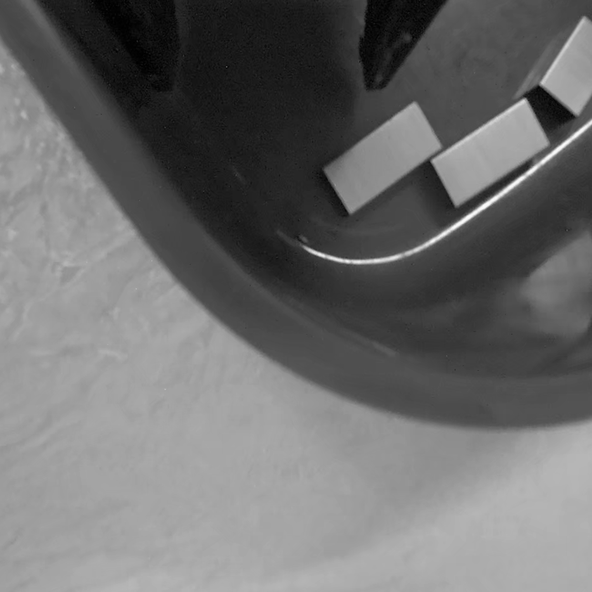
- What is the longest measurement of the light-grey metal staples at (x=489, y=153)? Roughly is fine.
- About 3 cm.
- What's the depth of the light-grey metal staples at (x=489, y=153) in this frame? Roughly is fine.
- About 10 cm.
